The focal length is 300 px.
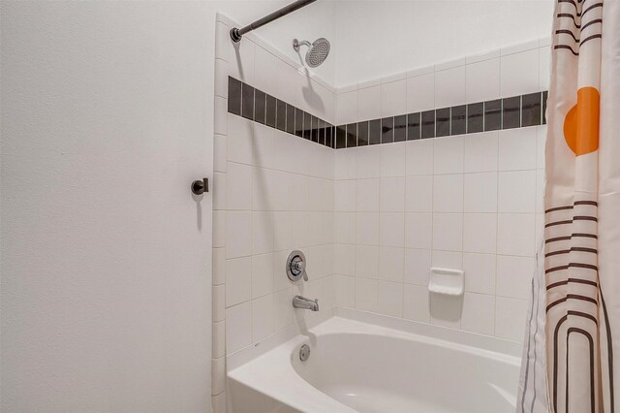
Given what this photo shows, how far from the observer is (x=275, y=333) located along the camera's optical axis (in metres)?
1.41

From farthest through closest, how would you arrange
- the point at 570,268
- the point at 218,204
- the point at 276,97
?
the point at 276,97, the point at 218,204, the point at 570,268

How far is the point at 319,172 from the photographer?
5.64ft

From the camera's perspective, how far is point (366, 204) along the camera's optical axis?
5.71 feet

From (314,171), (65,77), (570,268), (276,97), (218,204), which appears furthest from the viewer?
(314,171)

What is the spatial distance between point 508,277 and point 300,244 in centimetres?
97

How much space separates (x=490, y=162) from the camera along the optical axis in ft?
4.63

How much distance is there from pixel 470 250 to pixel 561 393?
3.22 feet

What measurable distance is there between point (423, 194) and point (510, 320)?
686 millimetres

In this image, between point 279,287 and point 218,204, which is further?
point 279,287

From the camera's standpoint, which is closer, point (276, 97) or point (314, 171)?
point (276, 97)

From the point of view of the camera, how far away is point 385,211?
1678mm

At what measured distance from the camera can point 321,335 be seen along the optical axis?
160cm

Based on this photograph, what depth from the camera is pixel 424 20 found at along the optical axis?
1616mm

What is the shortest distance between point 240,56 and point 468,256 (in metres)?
1.36

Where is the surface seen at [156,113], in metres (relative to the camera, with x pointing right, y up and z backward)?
(-0.48, 0.29, -0.94)

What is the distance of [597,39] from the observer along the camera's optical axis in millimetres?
537

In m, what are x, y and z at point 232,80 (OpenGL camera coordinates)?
(-0.30, 0.50, -1.20)

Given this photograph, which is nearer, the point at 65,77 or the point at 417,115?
the point at 65,77

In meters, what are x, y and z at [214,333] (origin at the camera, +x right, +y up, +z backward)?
(-0.36, -0.47, -1.13)

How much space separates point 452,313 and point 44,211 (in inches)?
64.1

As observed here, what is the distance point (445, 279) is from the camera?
150 centimetres

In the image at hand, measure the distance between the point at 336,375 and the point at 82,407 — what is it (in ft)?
3.79
